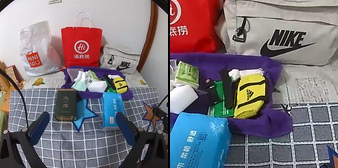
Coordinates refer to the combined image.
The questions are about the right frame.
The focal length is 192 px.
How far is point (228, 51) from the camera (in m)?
0.501
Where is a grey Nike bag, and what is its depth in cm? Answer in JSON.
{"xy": [285, 24], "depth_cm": 42.4}
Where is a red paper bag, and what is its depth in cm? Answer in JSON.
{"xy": [173, 9], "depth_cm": 41.8}
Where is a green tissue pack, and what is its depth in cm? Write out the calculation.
Pixel: (187, 73)
Opposite edges: (176, 70), (198, 78)
Size in the image = √((198 - 176)² + (78 - 70)²) = 23 px
Physical size ≈ 5.3 cm
Depth = focal length × physical size / size in the image = 192 × 5.3 / 23 = 44.2 cm
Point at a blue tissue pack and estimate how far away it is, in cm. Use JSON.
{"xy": [192, 165], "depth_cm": 25.4}
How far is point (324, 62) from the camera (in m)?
0.484
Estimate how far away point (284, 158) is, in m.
0.315
